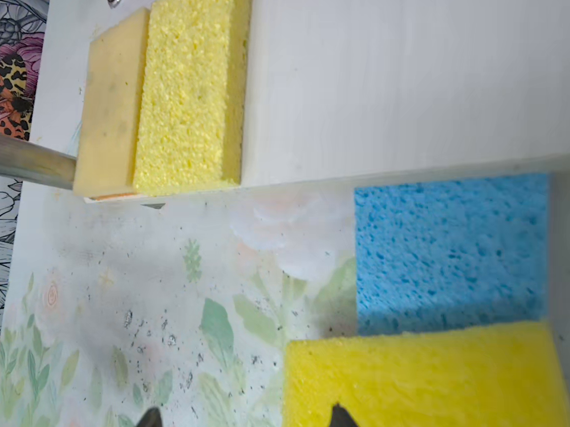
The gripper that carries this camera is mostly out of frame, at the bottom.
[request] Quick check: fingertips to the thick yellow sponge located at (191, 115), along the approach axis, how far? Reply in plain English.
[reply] The approach depth from the fingertips to the thick yellow sponge located at (191, 115) is about 13.4 cm.
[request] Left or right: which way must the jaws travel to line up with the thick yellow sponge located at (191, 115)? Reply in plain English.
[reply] In this image, the thick yellow sponge located at (191, 115) sits on the gripper's left.
